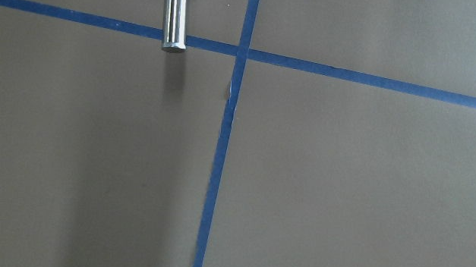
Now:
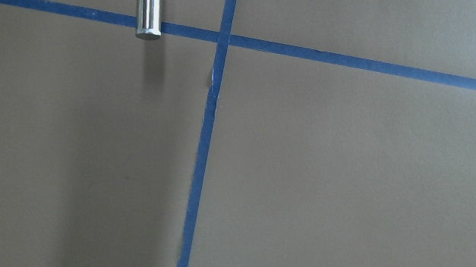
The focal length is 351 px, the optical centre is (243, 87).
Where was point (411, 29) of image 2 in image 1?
[424, 49]
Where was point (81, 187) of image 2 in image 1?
[99, 193]
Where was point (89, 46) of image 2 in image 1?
[112, 56]
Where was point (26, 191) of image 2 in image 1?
[45, 195]
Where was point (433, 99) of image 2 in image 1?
[443, 118]
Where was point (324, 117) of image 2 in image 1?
[337, 132]
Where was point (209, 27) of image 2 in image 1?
[228, 41]
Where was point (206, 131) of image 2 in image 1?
[222, 142]
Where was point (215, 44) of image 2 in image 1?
[234, 57]
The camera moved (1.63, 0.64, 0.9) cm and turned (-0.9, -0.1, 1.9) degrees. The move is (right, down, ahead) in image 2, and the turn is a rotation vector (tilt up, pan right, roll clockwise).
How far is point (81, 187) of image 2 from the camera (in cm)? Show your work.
Match in image 1: (99, 193)
Lens distortion: small
Corrected for the turn = (99, 193) rotated by (0.9, 0.1, -1.9) degrees = (104, 192)
Shift in x = 104 - 81 = 23 px
Pixels from centre = 104 - 243 = -139 px
Depth = (focal length * move right - pixels from centre * move ahead) / shift = (351 * 1.63 - (-139) * 0.9) / 23 = (572.13 - (-125.1)) / 23 = 697.23 / 23 = 30.3 cm
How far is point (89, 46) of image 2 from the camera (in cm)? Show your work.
Match in image 1: (112, 56)
Lens distortion: small
Corrected for the turn = (112, 56) rotated by (0.9, 0.1, -1.9) degrees = (111, 55)
Shift in x = 111 - 89 = 22 px
Pixels from centre = 111 - 243 = -132 px
Depth = (focal length * move right - pixels from centre * move ahead) / shift = (351 * 1.63 - (-132) * 0.9) / 22 = (572.13 - (-118.8)) / 22 = 690.93 / 22 = 31.4 cm
